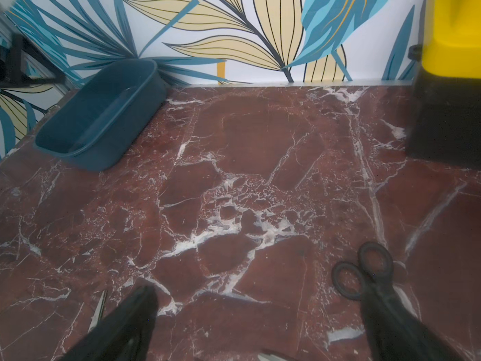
[INFO] forward gap from fingertips along the tool axis to the scissors at (376, 278) (cm): 10
[INFO] the dark teal storage box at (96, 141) horizontal side vs hand: left
[INFO] forward gap from fingertips along the tool axis to the dark teal storage box (cm): 30
